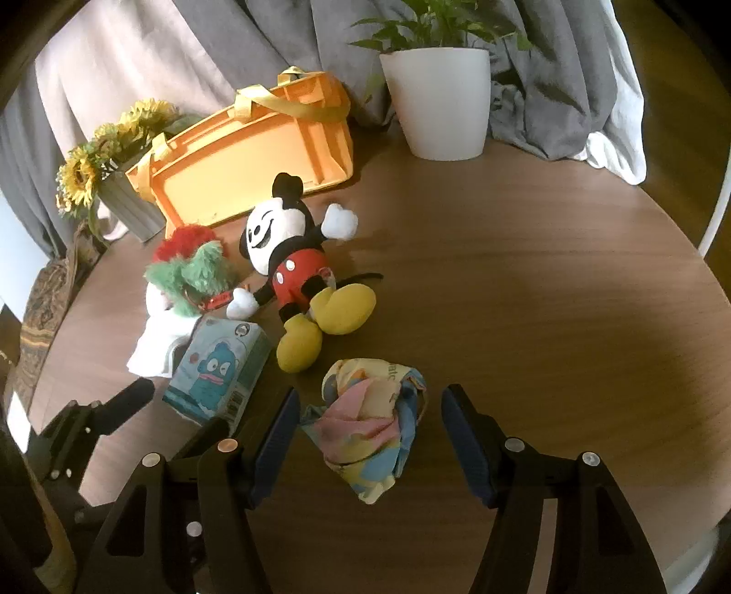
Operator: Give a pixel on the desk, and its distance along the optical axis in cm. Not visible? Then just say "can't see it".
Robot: (525,283), 17.3 cm
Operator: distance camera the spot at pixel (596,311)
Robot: Roughly 14.5 cm.
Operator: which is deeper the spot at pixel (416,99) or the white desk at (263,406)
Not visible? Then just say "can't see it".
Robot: can't see it
